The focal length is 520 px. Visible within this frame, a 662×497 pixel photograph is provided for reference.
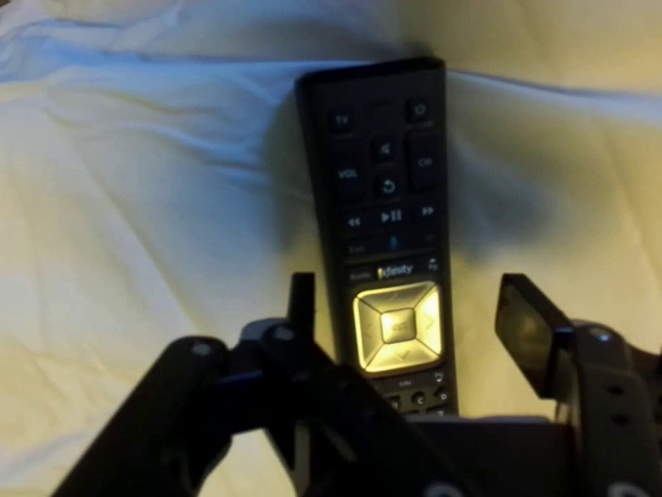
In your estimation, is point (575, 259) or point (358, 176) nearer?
point (358, 176)

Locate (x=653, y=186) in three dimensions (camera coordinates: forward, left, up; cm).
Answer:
(17.5, -10.6, 2.1)

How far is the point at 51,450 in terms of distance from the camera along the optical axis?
0.216m

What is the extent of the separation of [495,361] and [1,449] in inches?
8.24

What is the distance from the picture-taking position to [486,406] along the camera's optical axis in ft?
0.666

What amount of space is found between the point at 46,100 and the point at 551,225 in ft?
0.610

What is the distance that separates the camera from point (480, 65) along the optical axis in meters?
0.174

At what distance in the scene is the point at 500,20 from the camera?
16.9cm

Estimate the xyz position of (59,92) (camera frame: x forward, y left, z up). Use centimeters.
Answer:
(18.5, 9.9, 5.7)

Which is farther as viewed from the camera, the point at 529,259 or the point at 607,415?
the point at 529,259

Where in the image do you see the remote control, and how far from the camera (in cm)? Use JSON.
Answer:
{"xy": [397, 227], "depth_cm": 16.8}

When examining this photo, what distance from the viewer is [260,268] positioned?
19.6cm

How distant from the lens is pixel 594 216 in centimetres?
18.0

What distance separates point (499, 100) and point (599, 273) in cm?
7.0

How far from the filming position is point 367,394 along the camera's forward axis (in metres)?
0.094

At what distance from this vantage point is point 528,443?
9.2 cm

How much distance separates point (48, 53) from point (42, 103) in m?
0.021

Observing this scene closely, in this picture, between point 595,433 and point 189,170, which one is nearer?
point 595,433
